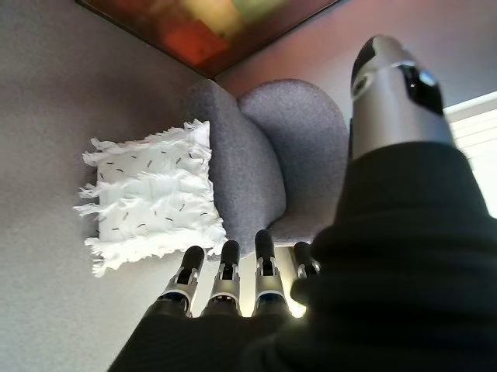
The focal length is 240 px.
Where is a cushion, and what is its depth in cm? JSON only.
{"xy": [151, 194], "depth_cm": 66.3}
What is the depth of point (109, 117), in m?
0.899
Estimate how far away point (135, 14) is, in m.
1.059
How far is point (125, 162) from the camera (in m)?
0.707
